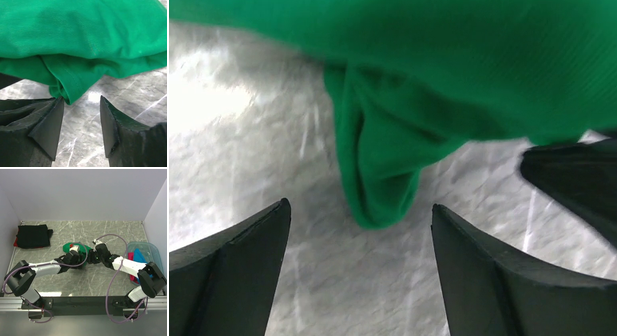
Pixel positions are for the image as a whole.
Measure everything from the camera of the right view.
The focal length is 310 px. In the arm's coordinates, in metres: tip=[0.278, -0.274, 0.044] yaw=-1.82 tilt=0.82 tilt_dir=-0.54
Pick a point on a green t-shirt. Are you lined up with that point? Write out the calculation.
Green t-shirt: at (381, 162)
Where the gripper would land, going straight down: (352, 203)
Offset right in the image: about 0.010 m
Offset up in the image: about 0.022 m
Image right, in the arm's axes = (cos(yaw), sin(yaw)) = (cos(-1.82), sin(-1.82)) = (-0.247, -0.969)
Image up, in the arm's axes = (-sin(yaw), cos(yaw)) = (0.969, -0.247)
Move = offset right * image right + offset up * image up = 0.010 * (-0.247, -0.969) + 0.022 * (0.969, -0.247) = (0.019, -0.015) m
Target = tip + move = (0.278, -0.274) + (0.019, -0.015) = (0.297, -0.289) m
Distance to move = sqrt(0.019^2 + (-0.015)^2) = 0.024 m
Lined up (within 0.02 m)? 0.024 >= 0.02, so no
